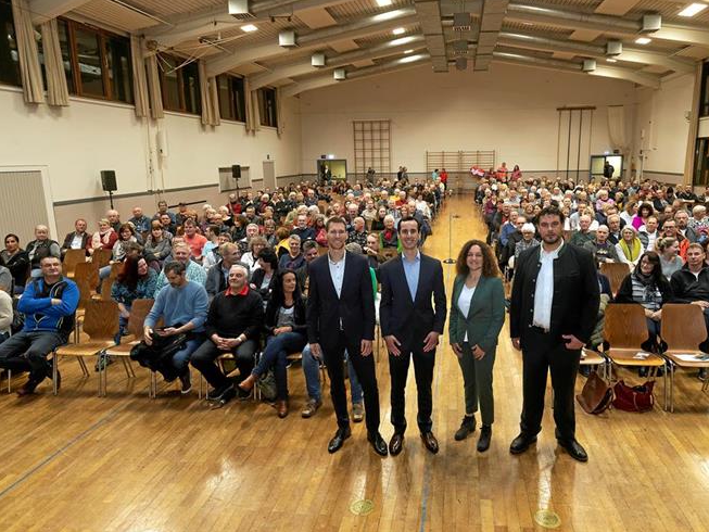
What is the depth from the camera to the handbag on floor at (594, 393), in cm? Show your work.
Opposite edges: (607, 379), (587, 413)
Real span across the view ~ 30.3 cm
Span in the image = sqrt((607 - 587)**2 + (413 - 379)**2) = 39 px
Focal length ~ 500 px
Distance from the camera = focal length * real span / span in the image = 500 * 30.3 / 39 = 388.5 cm
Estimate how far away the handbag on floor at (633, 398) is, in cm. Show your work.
Opposite edges: (611, 401), (654, 401)
Real span across the view ~ 33.0 cm
Span in the image = 654 - 611 = 43 px
Distance from the camera = focal length * real span / span in the image = 500 * 33.0 / 43 = 383.7 cm
